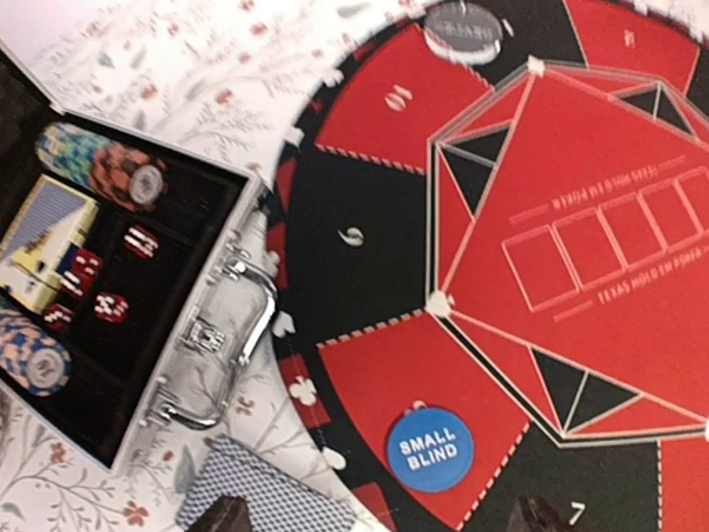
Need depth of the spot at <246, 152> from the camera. Around 324 millimeters
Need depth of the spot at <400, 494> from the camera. Around 243 millimeters
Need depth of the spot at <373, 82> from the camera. Around 328 millimeters
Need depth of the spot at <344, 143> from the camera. Around 313 millimeters
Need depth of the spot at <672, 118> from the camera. Around 298 millimeters
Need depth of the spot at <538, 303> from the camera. Around 268 millimeters
